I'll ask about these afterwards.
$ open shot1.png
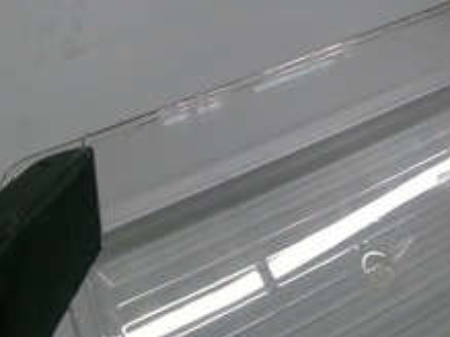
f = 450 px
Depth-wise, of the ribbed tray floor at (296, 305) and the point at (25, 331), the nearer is the point at (25, 331).
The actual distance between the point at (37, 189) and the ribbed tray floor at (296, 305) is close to 6.0 in.
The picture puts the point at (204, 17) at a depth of 11.4 in.
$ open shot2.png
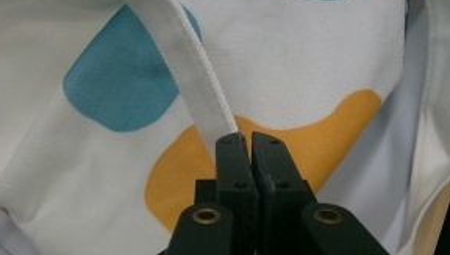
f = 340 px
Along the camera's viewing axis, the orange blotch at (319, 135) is 5.9 in out.
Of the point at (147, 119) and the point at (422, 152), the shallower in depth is the point at (147, 119).
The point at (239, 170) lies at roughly 3.5 in from the camera.
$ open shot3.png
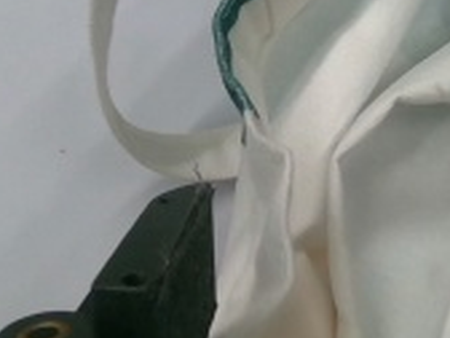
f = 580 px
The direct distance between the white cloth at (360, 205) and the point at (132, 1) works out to 6.3 in.
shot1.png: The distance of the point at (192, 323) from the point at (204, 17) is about 7.5 in.
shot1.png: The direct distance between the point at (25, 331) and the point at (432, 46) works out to 11.0 in.
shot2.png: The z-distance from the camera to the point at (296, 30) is 6.7 in.
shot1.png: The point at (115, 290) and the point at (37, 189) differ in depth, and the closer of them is the point at (37, 189).
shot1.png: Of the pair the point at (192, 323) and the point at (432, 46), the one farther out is the point at (432, 46).
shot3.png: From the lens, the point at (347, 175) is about 6.4 in away.
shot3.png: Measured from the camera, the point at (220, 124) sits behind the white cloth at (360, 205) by 2.6 in.
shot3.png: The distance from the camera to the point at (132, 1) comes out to 11.0 in.
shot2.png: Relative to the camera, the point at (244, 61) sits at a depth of 6.5 in.
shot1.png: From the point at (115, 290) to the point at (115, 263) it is 0.5 in.
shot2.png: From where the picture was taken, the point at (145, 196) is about 6.3 in away.
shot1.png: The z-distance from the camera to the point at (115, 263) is 8.5 in.
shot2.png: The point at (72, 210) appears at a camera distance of 6.4 in.
